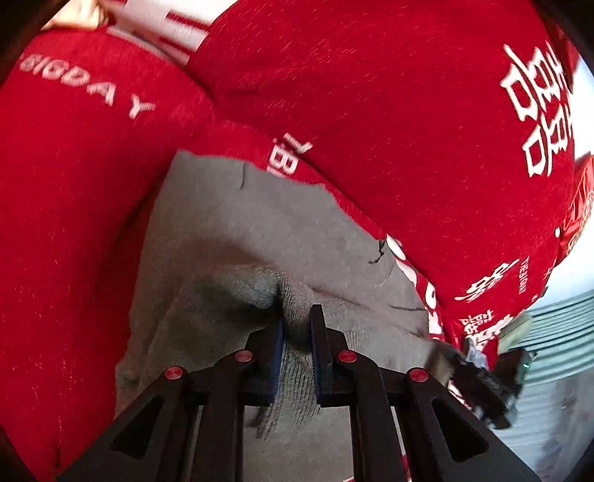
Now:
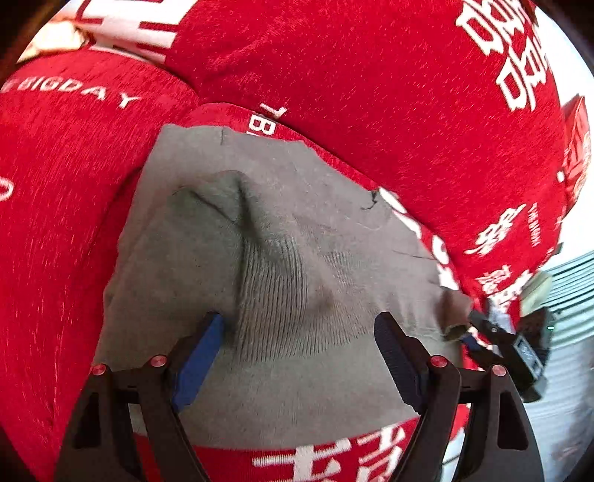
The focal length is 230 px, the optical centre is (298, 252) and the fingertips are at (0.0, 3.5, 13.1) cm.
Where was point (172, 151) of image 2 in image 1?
[189, 192]
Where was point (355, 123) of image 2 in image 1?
[380, 174]
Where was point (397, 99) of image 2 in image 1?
[425, 156]
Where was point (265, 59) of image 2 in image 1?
[300, 88]
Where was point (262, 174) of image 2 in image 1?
[283, 227]
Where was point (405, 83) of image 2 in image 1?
[437, 140]
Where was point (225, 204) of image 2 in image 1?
[258, 300]
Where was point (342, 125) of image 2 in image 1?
[366, 174]
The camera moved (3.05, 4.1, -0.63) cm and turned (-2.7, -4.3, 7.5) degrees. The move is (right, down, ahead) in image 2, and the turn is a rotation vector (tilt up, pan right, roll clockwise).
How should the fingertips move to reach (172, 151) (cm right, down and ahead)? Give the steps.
Same point in image 1: (189, 192)
Lens distortion: too large to triangulate
Depth ≈ 15.3 cm
Right of the camera ≈ -10.3 cm
Down from the camera ≈ -8.2 cm
Offset = (right, down, depth) - fingertips = (-10.3, -8.2, 15.3) - (0.0, 3.5, 13.1) = (-10.3, -11.7, 2.2) cm
Would the fingertips close on that exact spot? no
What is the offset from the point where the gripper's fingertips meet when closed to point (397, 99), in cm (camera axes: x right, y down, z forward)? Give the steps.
Same point in image 1: (425, 156)
Lens distortion: too large to triangulate
Depth ≈ 20.6 cm
Right of the camera ≈ 11.6 cm
Down from the camera ≈ -17.9 cm
Offset = (right, down, depth) - fingertips = (11.6, -17.9, 20.6) - (0.0, 3.5, 13.1) = (11.6, -21.4, 7.5) cm
Would the fingertips close on that exact spot? no
